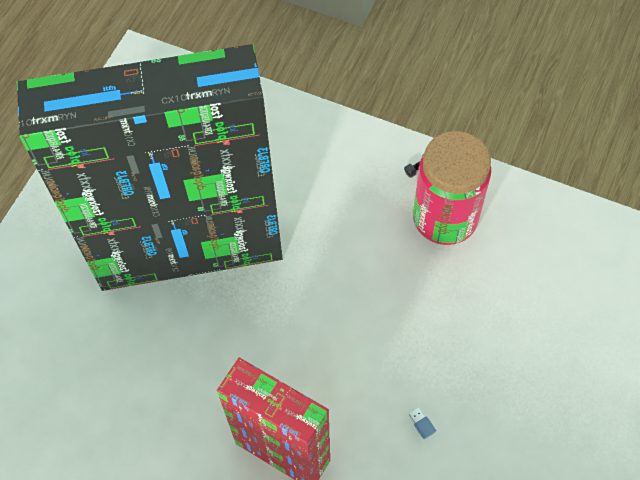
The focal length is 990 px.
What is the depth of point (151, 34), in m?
2.275
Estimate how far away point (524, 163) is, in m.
2.102
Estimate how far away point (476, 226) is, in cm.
109.0
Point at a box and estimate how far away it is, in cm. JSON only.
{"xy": [157, 164], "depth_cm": 87.3}
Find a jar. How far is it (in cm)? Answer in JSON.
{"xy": [451, 187], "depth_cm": 98.3}
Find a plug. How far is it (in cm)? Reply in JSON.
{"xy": [422, 423], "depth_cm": 99.6}
